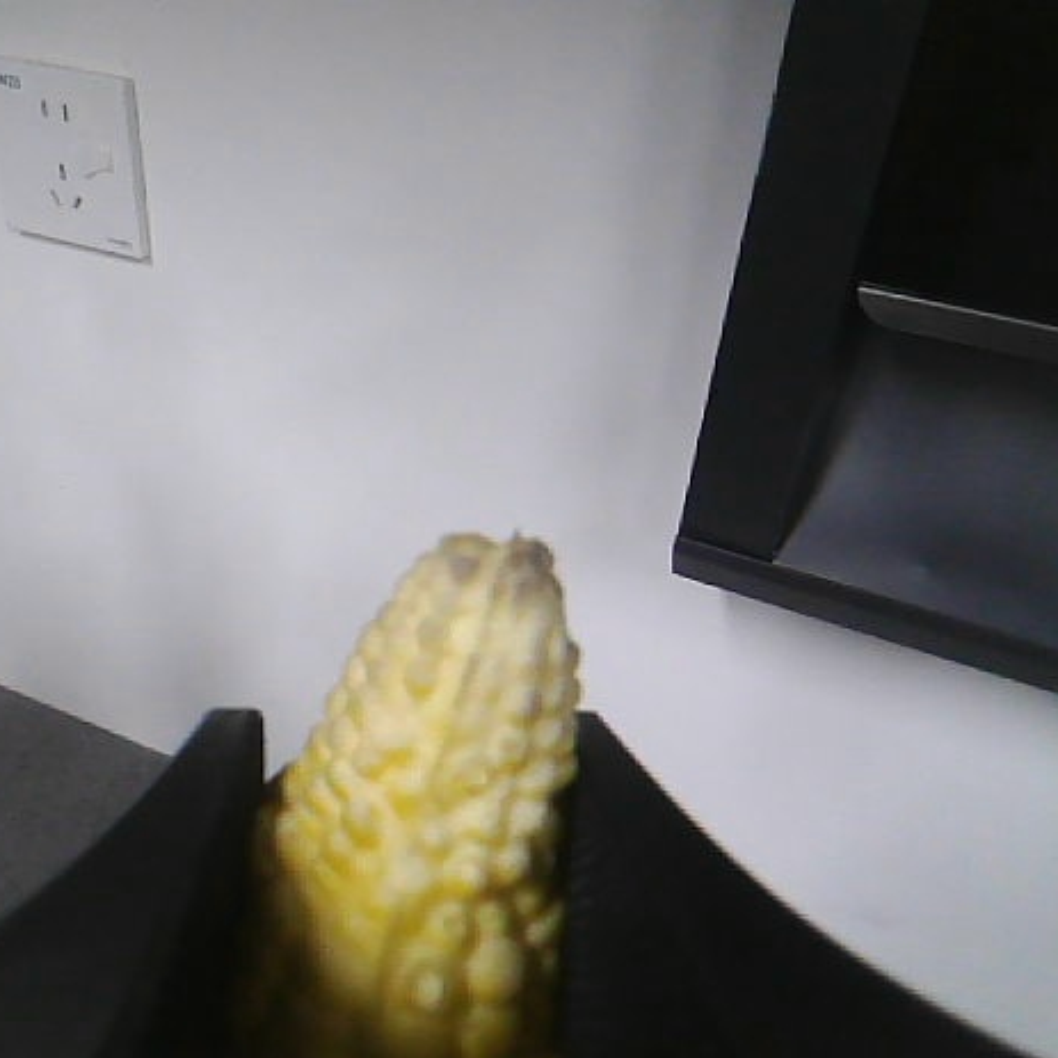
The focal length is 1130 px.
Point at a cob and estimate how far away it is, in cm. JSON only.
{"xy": [398, 958], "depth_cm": 8.4}
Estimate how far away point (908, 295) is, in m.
0.355
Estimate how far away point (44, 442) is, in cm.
68.7
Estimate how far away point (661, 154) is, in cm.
43.8
